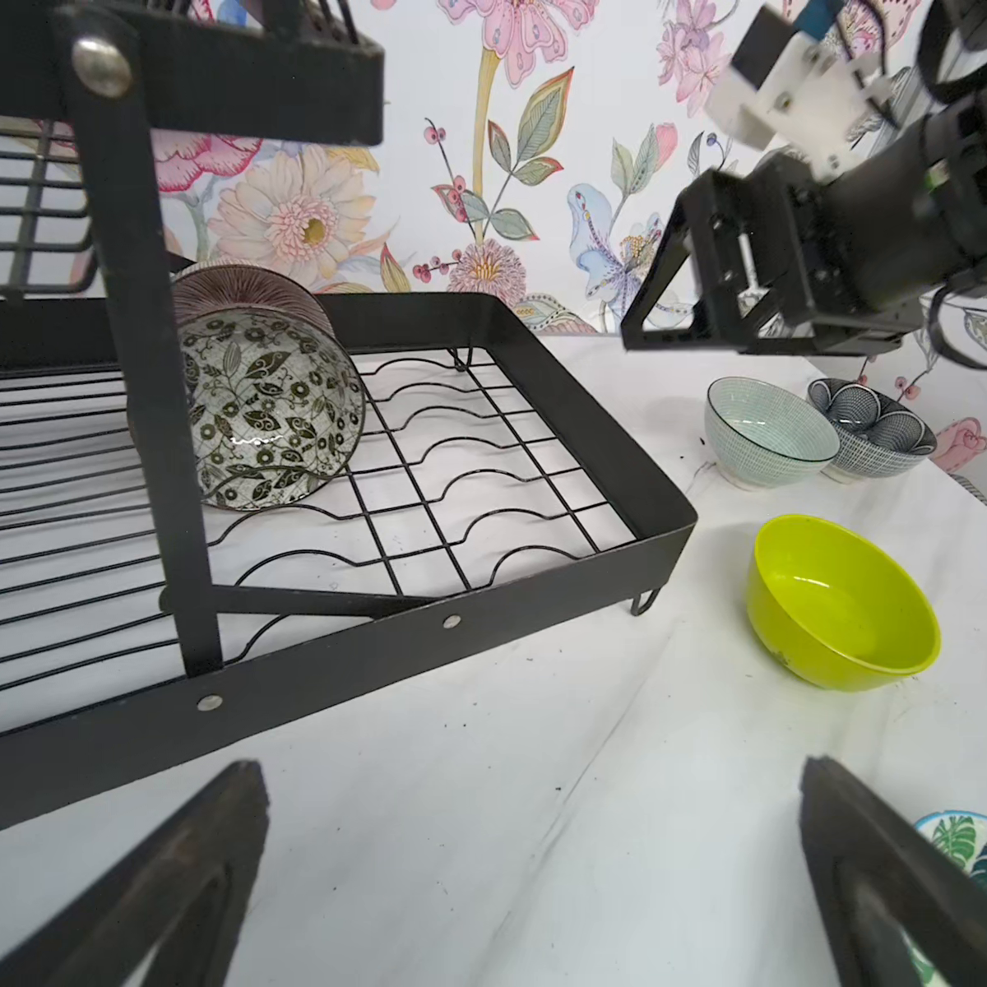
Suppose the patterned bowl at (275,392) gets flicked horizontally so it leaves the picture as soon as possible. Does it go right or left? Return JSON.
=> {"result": "left"}
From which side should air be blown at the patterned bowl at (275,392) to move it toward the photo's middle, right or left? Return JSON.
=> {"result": "left"}
